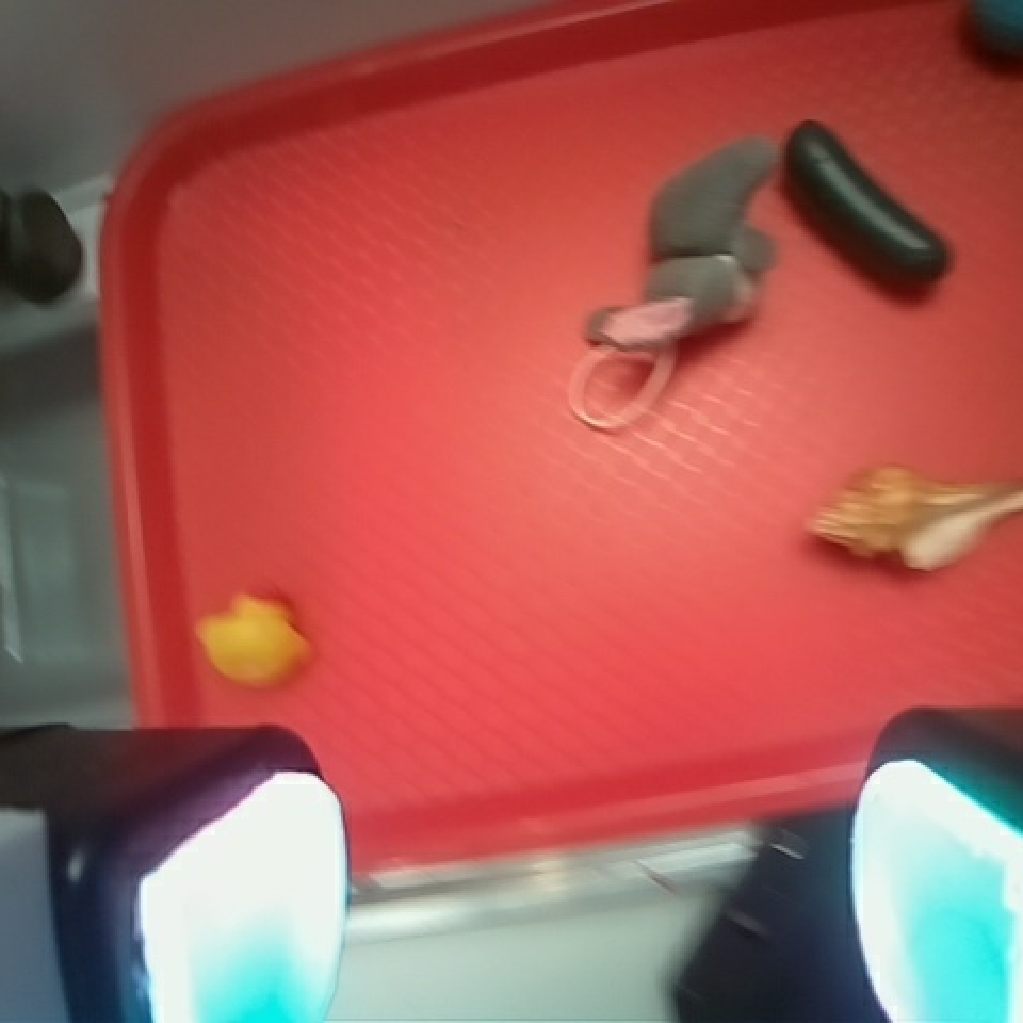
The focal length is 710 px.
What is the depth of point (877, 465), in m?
0.247
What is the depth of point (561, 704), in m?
0.259
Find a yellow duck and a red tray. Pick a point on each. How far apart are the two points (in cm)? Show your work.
Yellow duck: at (254, 648), depth ≈ 25.6 cm
Red tray: at (587, 638), depth ≈ 26.1 cm
Offset in the image plane ≈ 12.3 cm
Depth offset = 26.1 - 25.6 = 0.5 cm
Total distance = sqrt(offset in the image plane^2 + depth offset^2) = sqrt(12.3^2 + 0.5^2) = 12.3 cm
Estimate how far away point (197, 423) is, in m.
0.285
